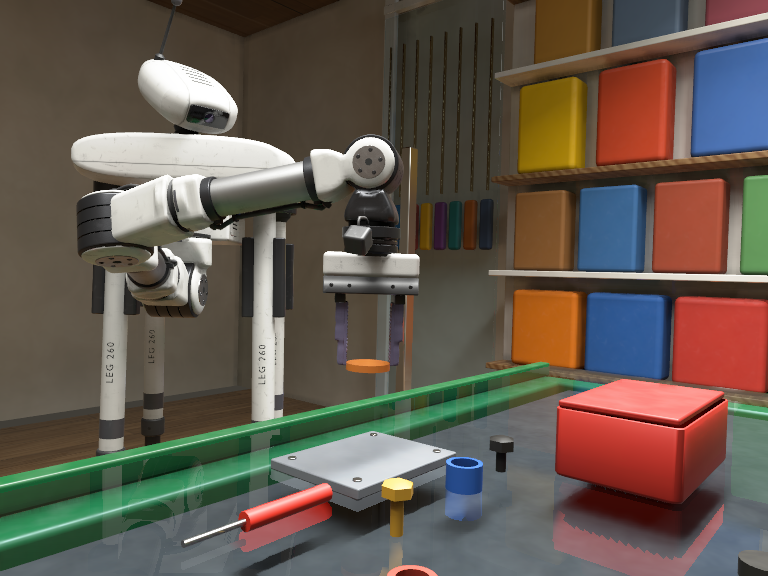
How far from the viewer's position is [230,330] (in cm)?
531.0

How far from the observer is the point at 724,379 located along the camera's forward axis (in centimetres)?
252.5

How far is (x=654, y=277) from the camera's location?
8.752 ft

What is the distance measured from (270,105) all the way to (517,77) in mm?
2568

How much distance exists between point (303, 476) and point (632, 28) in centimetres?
281.8

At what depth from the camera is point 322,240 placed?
4.66 metres

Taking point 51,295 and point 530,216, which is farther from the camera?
point 51,295

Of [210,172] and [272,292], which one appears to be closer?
[210,172]

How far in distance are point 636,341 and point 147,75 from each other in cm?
237.6

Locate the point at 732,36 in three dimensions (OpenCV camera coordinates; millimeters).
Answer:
(1491, -1076, 2561)

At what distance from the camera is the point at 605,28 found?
2.99 meters

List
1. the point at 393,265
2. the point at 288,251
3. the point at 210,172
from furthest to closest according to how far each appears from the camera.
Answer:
the point at 288,251 → the point at 210,172 → the point at 393,265

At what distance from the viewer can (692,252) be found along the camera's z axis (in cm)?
260.3

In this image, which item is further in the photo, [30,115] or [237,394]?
[237,394]

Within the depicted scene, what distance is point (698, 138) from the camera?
101.84 inches

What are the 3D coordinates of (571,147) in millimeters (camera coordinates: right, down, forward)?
(928, -695, 2961)

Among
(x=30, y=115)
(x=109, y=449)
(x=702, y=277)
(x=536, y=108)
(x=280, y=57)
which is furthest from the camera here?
(x=280, y=57)

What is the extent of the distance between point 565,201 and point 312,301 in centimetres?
234.6

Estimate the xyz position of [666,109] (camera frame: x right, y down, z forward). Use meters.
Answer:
(1.269, -0.802, 2.688)

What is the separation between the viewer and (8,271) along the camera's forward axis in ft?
13.01

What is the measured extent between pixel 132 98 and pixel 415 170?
2676 mm

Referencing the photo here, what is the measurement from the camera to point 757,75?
2.44 m

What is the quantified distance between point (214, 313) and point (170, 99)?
4247 mm
